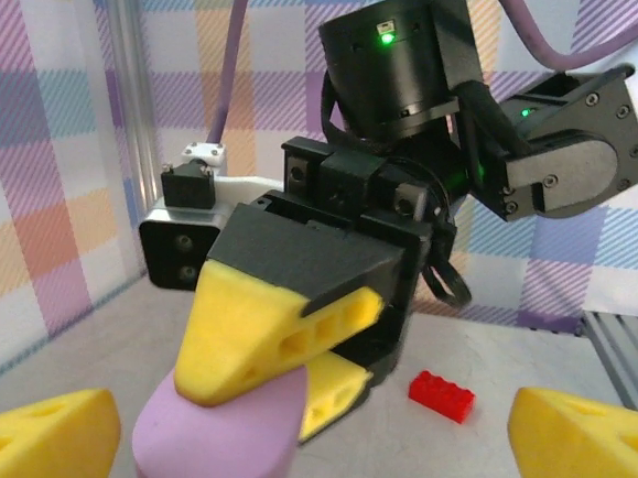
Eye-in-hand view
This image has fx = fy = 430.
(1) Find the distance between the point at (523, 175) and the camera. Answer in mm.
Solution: 201 mm
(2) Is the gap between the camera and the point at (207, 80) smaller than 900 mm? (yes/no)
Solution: yes
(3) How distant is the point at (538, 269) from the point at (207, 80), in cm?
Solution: 59.6 cm
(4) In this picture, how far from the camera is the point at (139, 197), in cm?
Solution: 77.3 cm
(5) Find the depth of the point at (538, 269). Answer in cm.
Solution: 66.1 cm
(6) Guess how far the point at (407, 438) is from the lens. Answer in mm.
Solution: 427 mm
